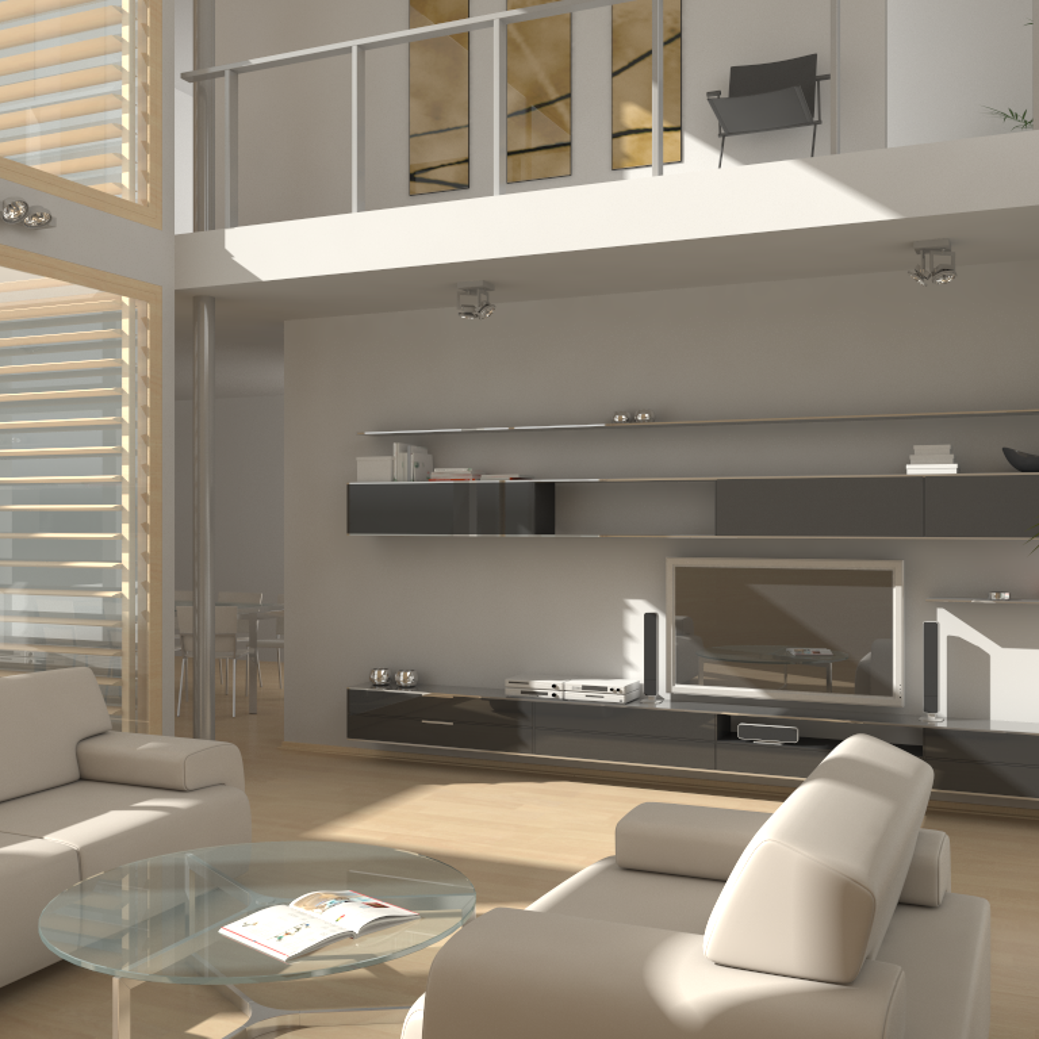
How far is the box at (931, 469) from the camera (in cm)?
585.9
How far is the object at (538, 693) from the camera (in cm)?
669.9
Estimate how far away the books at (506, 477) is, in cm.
677.4
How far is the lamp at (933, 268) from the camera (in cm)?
545.3
